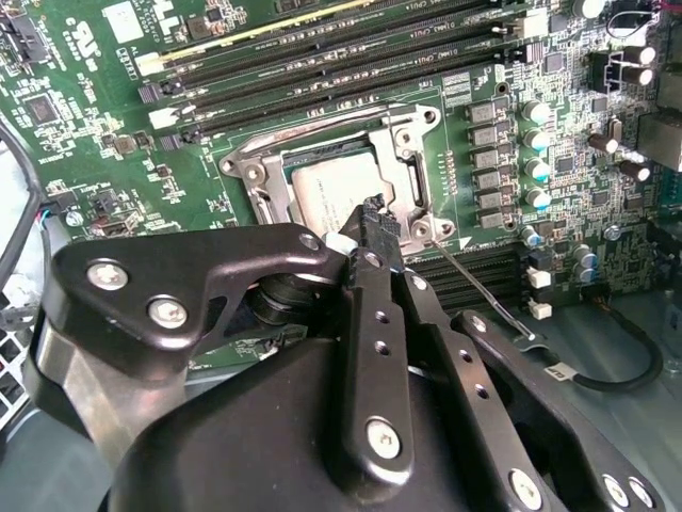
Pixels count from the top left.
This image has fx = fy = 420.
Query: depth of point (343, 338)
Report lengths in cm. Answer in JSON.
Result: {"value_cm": 9.0}
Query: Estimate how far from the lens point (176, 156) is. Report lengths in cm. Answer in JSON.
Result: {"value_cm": 19.7}
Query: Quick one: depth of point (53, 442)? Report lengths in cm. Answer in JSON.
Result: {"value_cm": 24.1}
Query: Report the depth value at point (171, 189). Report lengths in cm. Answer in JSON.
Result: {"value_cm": 20.5}
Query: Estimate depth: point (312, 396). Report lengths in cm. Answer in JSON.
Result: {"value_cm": 7.6}
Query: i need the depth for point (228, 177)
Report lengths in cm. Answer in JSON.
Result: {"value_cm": 20.2}
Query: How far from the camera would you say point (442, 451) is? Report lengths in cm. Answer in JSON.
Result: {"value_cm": 7.6}
